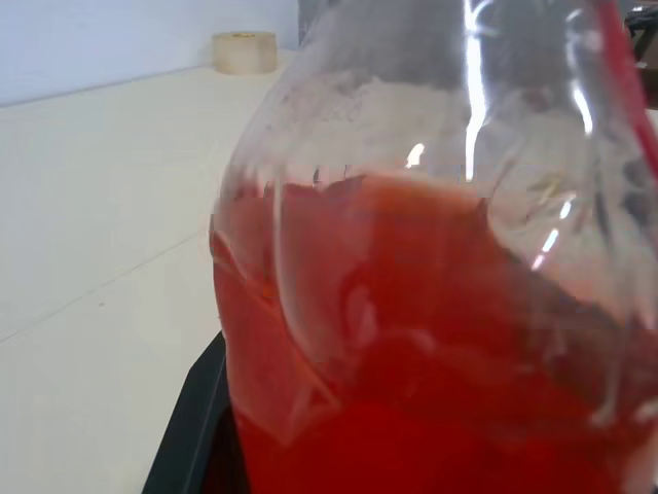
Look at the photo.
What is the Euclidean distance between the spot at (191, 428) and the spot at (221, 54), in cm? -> 75.6 cm
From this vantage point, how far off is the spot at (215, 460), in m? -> 0.061 m
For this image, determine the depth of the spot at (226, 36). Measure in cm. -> 69.9 cm
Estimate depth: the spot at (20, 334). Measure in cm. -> 21.6 cm
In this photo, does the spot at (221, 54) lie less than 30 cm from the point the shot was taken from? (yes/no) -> no
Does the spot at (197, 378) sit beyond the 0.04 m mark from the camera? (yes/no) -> yes
